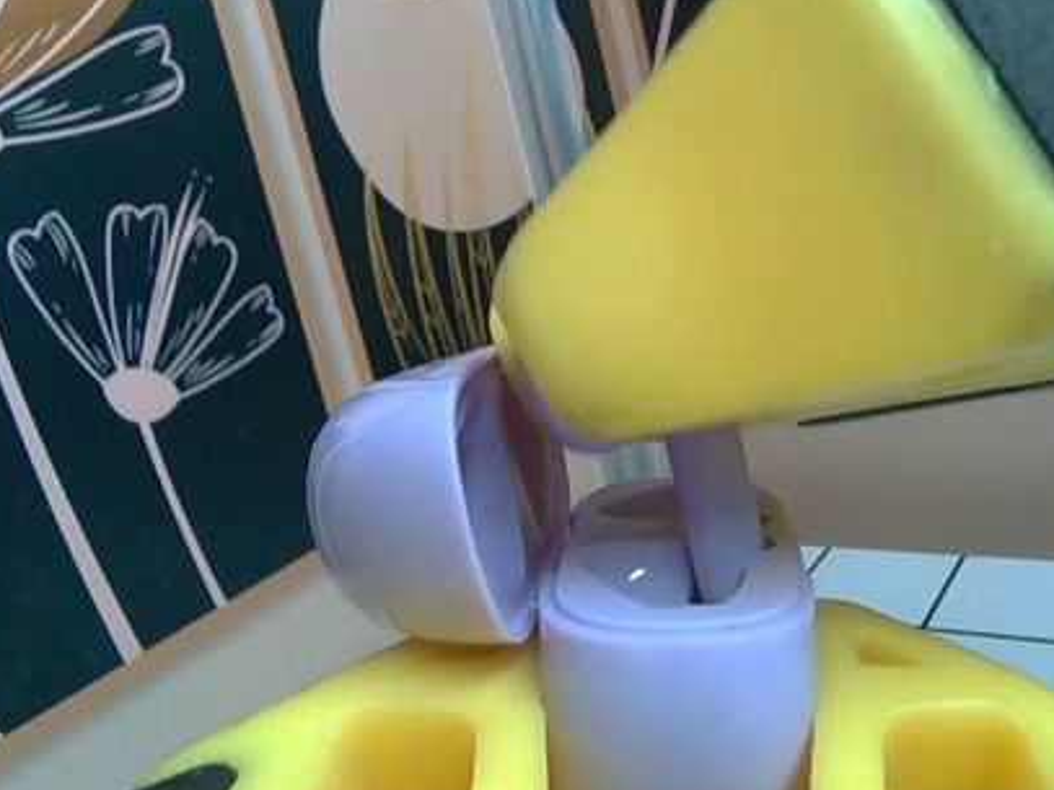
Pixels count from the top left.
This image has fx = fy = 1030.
If a sideways scanning beam hits the lilac earbud located at (713, 514) after the lid, is it travelling toward the right or left?
Answer: right
In the camera image, which one lacks the other on its right side: the lid or the lilac earbud located at (713, 514)?
Answer: the lilac earbud
